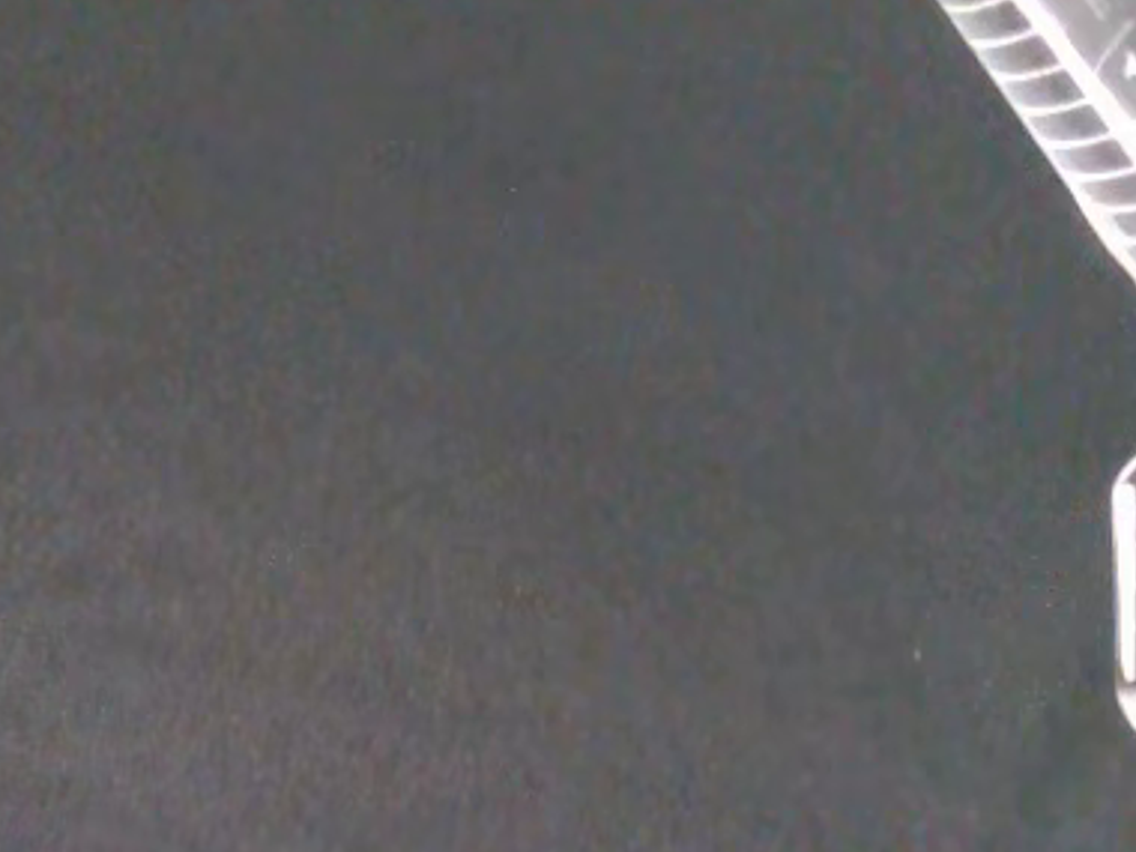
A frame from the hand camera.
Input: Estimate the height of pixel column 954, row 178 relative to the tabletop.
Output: 0.0 cm
